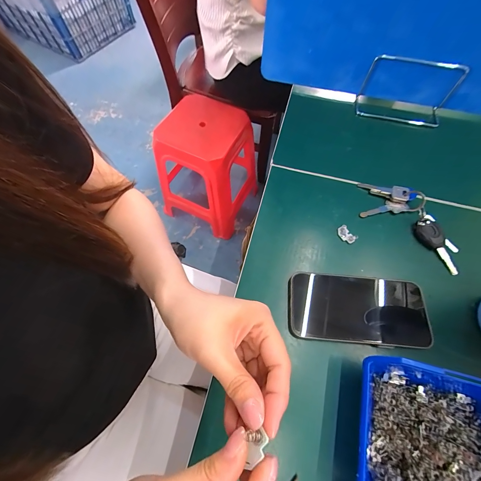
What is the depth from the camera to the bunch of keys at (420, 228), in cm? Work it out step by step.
Opposite edges: (357, 185), (459, 250)
Actual size parallel to the image plane ≈ 17.3 cm
Size in the image = √((459 - 357)² + (250 - 185)²) = 121 px
Focal length ≈ 250 px
Distance = focal length × actual size / size in the image = 250 × 17.3 / 121 = 35.7 cm
